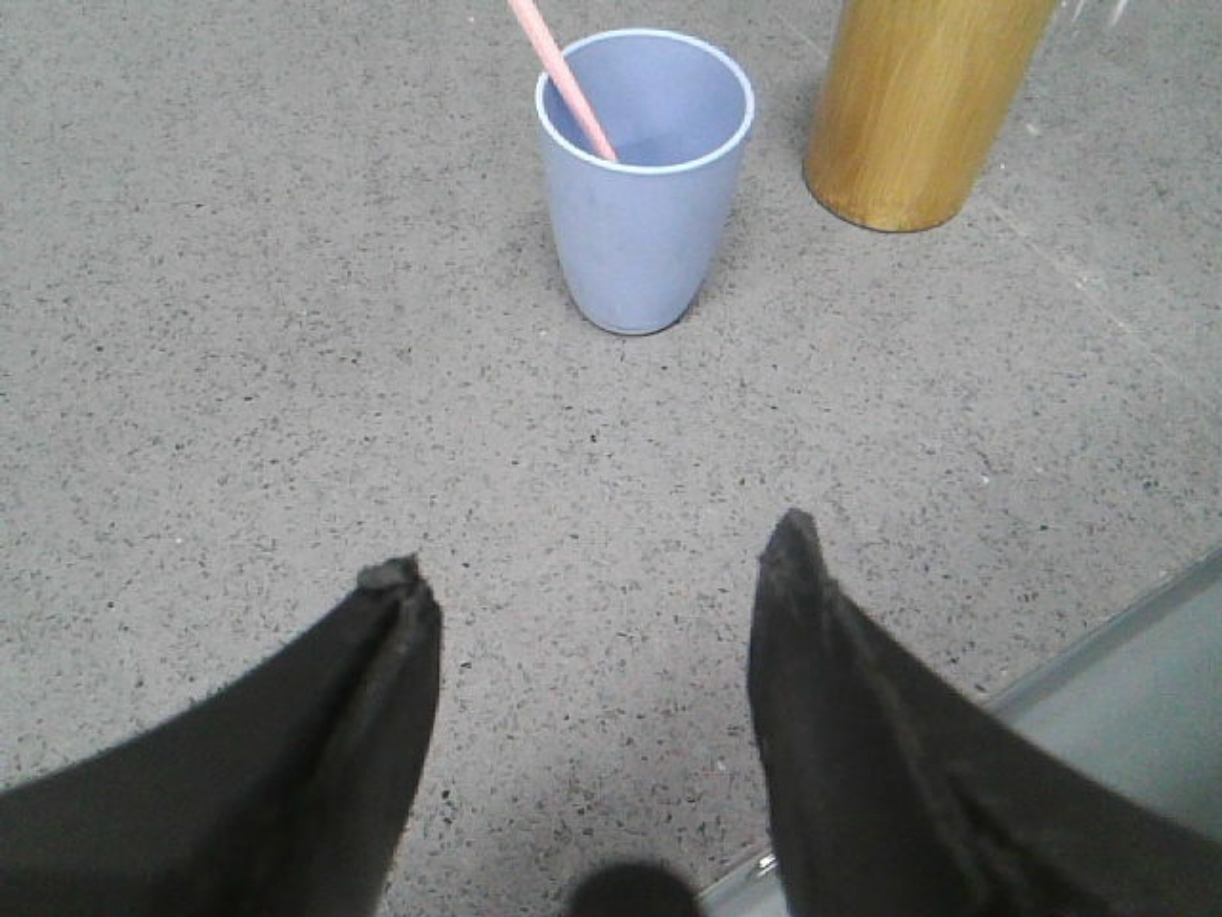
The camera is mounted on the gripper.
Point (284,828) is 24 cm above the tabletop.
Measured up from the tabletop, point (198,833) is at 25 cm.
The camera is 32 cm above the tabletop.
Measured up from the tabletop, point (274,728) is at 24 cm.
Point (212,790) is 25 cm above the tabletop.
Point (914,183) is 3 cm above the tabletop.
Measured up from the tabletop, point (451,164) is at 0 cm.
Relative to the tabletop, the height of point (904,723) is 24 cm.
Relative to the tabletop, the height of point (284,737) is 24 cm.
